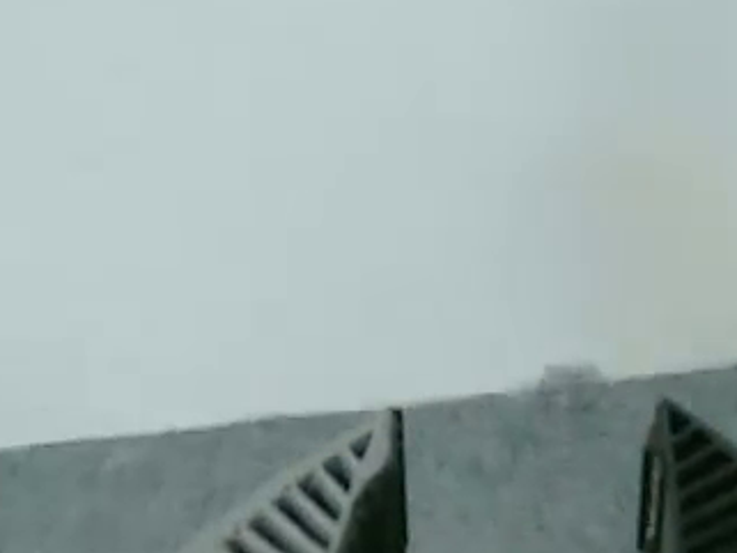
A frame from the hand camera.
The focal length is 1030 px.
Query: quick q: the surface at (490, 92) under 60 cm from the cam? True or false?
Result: true
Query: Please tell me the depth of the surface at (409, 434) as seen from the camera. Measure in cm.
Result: 51.5
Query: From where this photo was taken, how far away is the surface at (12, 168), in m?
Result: 0.453
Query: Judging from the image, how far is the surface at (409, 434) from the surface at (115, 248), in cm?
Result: 16.4
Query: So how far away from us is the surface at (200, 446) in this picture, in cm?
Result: 52.9
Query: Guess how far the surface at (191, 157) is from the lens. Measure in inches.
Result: 17.6
